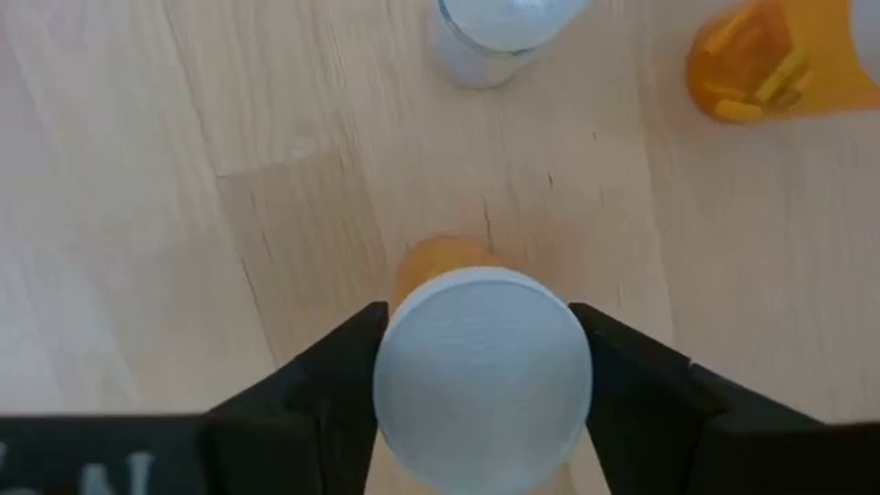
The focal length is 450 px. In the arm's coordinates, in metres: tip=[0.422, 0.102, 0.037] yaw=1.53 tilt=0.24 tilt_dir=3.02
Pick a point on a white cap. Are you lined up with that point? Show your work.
White cap: pixel (484, 373)
Where the gripper would land: (479, 322)
Gap right in the image ≈ -0.002 m
Gap up in the image ≈ -0.001 m
Image right, in the arm's axes = (cos(yaw), sin(yaw)) = (cos(1.53), sin(1.53)) = (0.041, 0.999)
Image up, in the arm's axes = (-sin(yaw), cos(yaw)) = (-0.999, 0.041)
Move = gap right · image right + gap up · image up = -0.002 · (0.041, 0.999) + (-0.001) · (-0.999, 0.041) = (0.001, -0.002) m
Target = tip + move = (0.422, 0.102) + (0.001, -0.002) = (0.423, 0.100) m
Length of the move = √(0.001² + (-0.002)²) = 0.002 m
Lined up (within 0.02 m)? 0.002 < 0.02, so yes
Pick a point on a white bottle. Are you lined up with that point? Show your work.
White bottle: pixel (490, 33)
Where the gripper would land: (479, 322)
Gap right in the image ≈ 0.001 m
Gap up in the image ≈ 0.066 m
Image right, in the arm's axes = (cos(yaw), sin(yaw)) = (cos(1.53), sin(1.53)) = (0.041, 0.999)
Image up, in the arm's axes = (-sin(yaw), cos(yaw)) = (-0.999, 0.041)
Move = gap right · image right + gap up · image up = 0.001 · (0.041, 0.999) + 0.066 · (-0.999, 0.041) = (-0.066, 0.004) m
Target = tip + move = (0.422, 0.102) + (-0.066, 0.004) = (0.356, 0.106) m
Length of the move = √((-0.066)² + 0.004²) = 0.066 m
Lined up (within 0.02 m)? 0.066 ≥ 0.02, so no
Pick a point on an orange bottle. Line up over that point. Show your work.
Orange bottle: pixel (784, 61)
Where the gripper would land: (479, 322)
Gap right in the image ≈ 0.084 m
Gap up in the image ≈ 0.067 m
Image right, in the arm's axes = (cos(yaw), sin(yaw)) = (cos(1.53), sin(1.53)) = (0.041, 0.999)
Image up, in the arm's axes = (-sin(yaw), cos(yaw)) = (-0.999, 0.041)
Move = gap right · image right + gap up · image up = 0.084 · (0.041, 0.999) + 0.067 · (-0.999, 0.041) = (-0.063, 0.087) m
Target = tip + move = (0.422, 0.102) + (-0.063, 0.087) = (0.359, 0.189) m
Length of the move = √((-0.063)² + 0.087²) = 0.107 m
Lined up before moving (within 0.02 m)? 0.107 ≥ 0.02, so no
